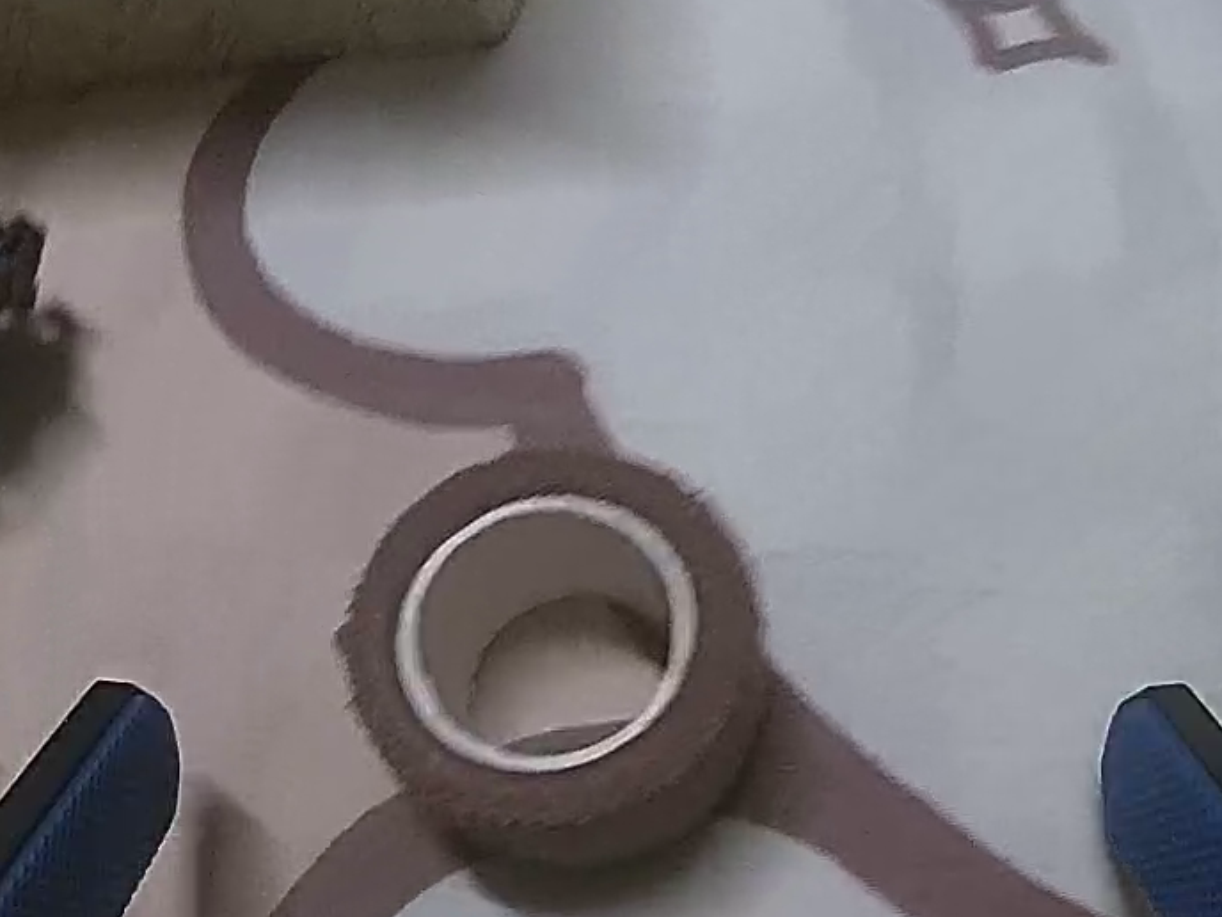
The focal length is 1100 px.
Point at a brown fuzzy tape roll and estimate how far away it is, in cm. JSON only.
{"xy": [523, 532], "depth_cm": 11.5}
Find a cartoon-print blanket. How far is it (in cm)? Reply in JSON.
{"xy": [1114, 137], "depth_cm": 16.4}
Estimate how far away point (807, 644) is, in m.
0.124
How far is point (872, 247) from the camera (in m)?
0.154
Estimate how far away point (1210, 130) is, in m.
0.165
